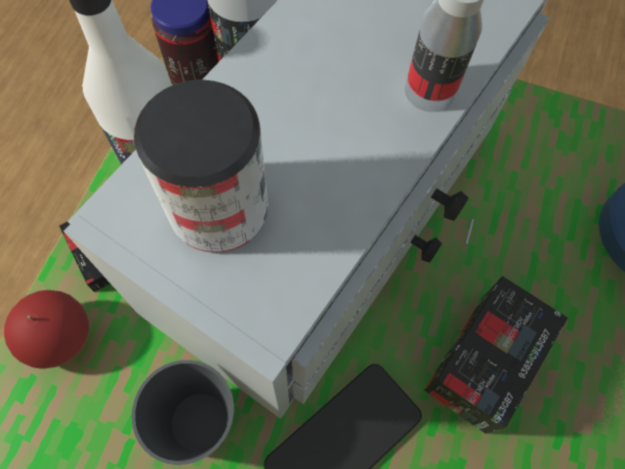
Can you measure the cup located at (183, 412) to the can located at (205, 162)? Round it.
My estimate is 35 centimetres.
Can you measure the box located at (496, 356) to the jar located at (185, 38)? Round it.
My estimate is 47 centimetres.
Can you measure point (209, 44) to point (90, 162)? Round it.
My estimate is 98 centimetres.
